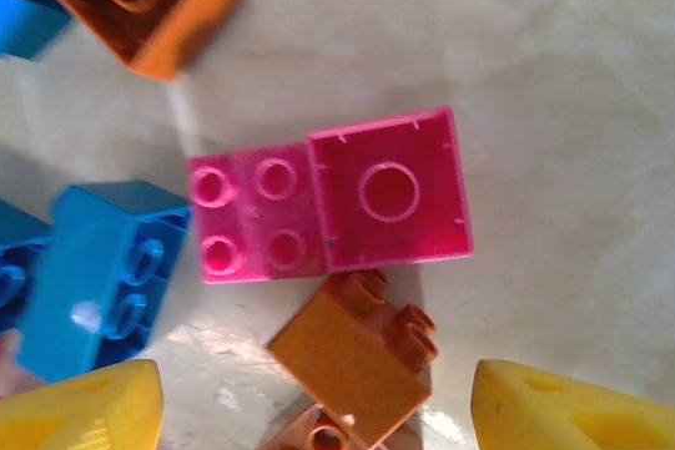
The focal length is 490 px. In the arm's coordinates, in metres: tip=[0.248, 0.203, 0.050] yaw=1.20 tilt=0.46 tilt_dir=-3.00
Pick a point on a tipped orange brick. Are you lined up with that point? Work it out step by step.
Tipped orange brick: pixel (352, 358)
Spot straight below the gripper: (328, 366)
Offset right in the picture: about 0.005 m
Offset up in the picture: about 0.002 m
Picture right, in the arm's axes = (cos(yaw), sin(yaw)) = (cos(1.20), sin(1.20)) = (0.362, 0.932)
Picture up, in the arm's axes = (-sin(yaw), cos(yaw)) = (-0.932, 0.362)
Move = offset right * picture right + offset up * picture up = 0.005 * (0.362, 0.932) + 0.002 * (-0.932, 0.362) = (0.000, 0.005) m
New position = tip + move = (0.248, 0.203) + (0.000, 0.005) = (0.248, 0.208) m
Distance to move = sqrt(0.000^2 + 0.005^2) = 0.005 m
Lined up (within 0.02 m)? 0.005 < 0.02, so yes
